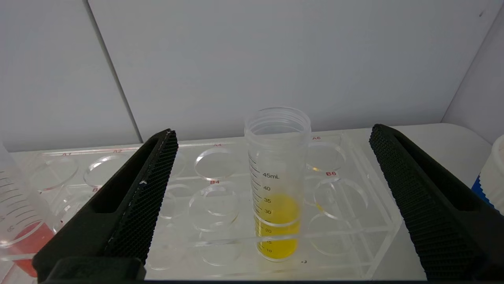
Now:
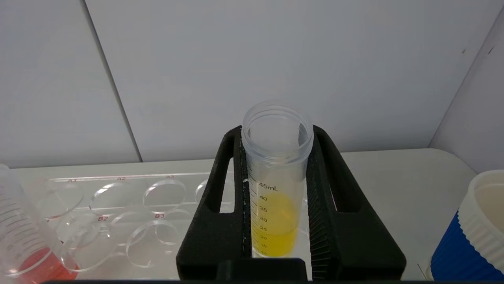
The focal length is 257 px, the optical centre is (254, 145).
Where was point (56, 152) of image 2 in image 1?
[50, 125]
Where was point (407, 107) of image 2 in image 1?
[418, 78]
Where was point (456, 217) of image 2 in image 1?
[477, 181]
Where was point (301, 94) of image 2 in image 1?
[306, 63]
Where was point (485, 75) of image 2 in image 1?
out of view
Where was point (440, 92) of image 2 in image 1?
[454, 61]
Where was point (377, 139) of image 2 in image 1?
[385, 113]
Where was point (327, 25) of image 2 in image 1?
out of view
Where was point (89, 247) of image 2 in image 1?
hidden
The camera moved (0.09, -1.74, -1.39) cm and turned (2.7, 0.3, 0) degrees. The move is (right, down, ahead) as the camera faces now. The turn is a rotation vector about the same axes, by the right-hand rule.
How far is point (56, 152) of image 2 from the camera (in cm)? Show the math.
In image 1: (50, 125)
Lens distortion: small
Corrected for the turn = (50, 125) rotated by (-2.7, -0.3, 0) degrees = (48, 137)
Shift in y = 137 - 152 = -15 px
Pixels from centre = 137 - 145 = -8 px
Depth = (focal length * move down - pixels from centre * move ahead) / shift = (257 * (-1.74) - (-8) * (-1.39)) / (-15) = (-447.18 - 11.12) / (-15) = -458.3 / (-15) = 30.6 cm
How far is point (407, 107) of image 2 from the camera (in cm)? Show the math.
In image 1: (418, 78)
Lens distortion: small
Corrected for the turn = (418, 78) rotated by (-2.7, -0.3, 0) degrees = (414, 91)
Shift in y = 91 - 107 = -16 px
Pixels from centre = 91 - 145 = -54 px
Depth = (focal length * move down - pixels from centre * move ahead) / shift = (257 * (-1.74) - (-54) * (-1.39)) / (-16) = (-447.18 - 75.06) / (-16) = -522.24 / (-16) = 32.6 cm
